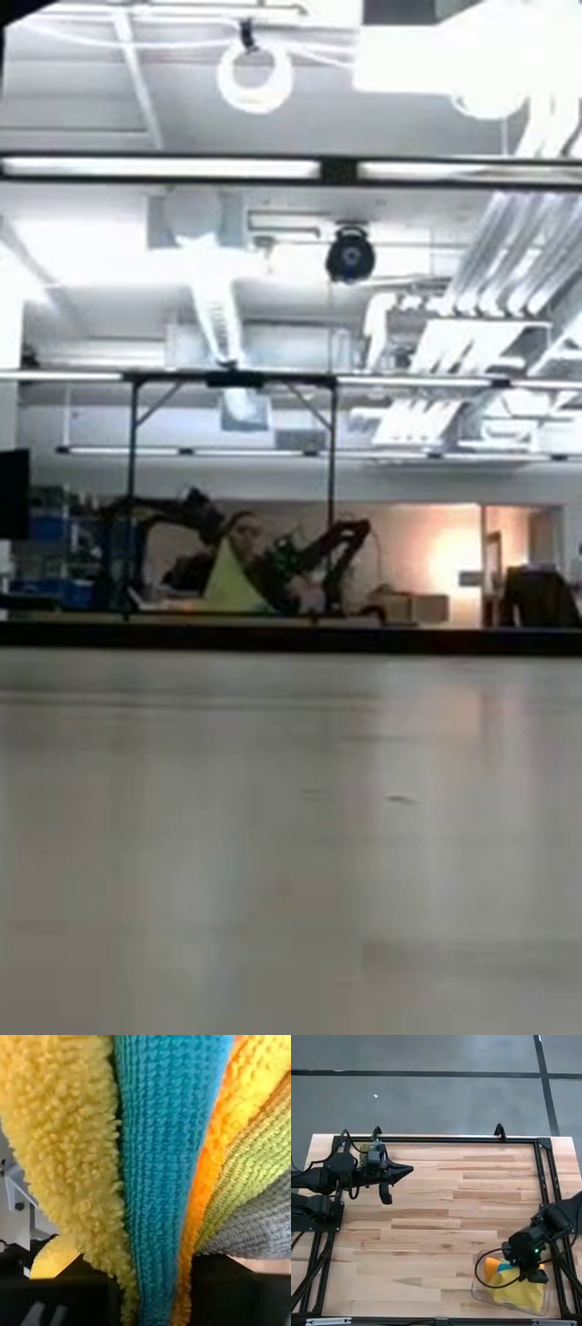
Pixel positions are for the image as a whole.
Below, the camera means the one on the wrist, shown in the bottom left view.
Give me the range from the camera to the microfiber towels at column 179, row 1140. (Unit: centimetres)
Its depth is about 6.3 cm.
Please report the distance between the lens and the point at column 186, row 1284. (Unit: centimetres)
The camera is 6.9 cm from the point at column 186, row 1284.
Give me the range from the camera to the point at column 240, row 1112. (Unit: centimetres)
Around 7.0 cm.
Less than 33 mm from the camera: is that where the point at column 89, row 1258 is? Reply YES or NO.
NO
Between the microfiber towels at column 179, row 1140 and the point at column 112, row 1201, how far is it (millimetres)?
~22 mm
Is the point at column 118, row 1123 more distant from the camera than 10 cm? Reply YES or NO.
NO
